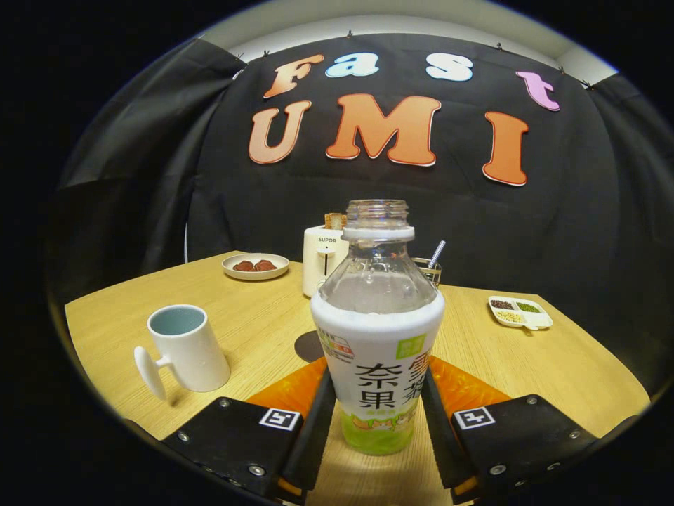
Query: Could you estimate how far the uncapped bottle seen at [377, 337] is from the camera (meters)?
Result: I'd estimate 0.076 m.
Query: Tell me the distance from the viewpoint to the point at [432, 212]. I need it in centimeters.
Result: I'd say 60.4 cm.
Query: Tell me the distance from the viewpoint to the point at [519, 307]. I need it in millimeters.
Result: Roughly 381 mm from the viewpoint.
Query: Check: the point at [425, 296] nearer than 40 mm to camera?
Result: No.
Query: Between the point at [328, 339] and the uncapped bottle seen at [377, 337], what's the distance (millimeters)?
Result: About 22 mm.
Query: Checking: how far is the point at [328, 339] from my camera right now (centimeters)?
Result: 8.8 cm.
